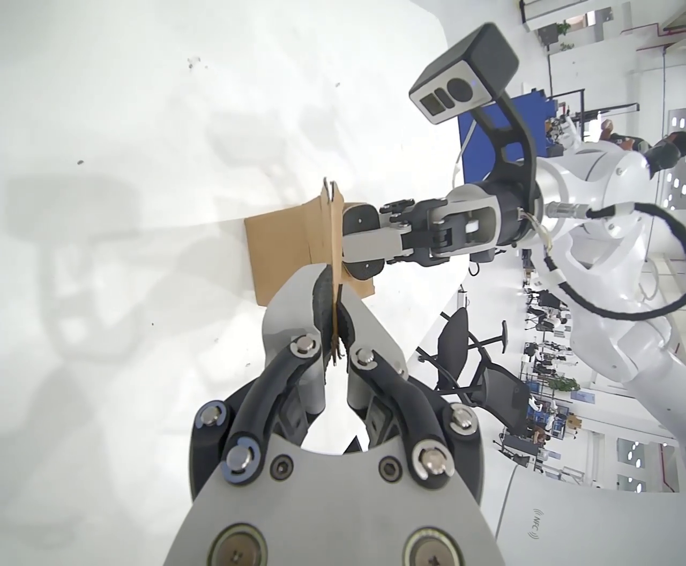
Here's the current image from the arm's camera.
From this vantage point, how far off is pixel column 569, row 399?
around 485.7 centimeters
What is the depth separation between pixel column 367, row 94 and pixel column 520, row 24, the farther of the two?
around 341.3 centimeters
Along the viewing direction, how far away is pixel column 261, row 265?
around 22.6 centimeters
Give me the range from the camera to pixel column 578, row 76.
around 429.1 centimeters
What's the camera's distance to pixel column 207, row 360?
around 21.0 centimeters
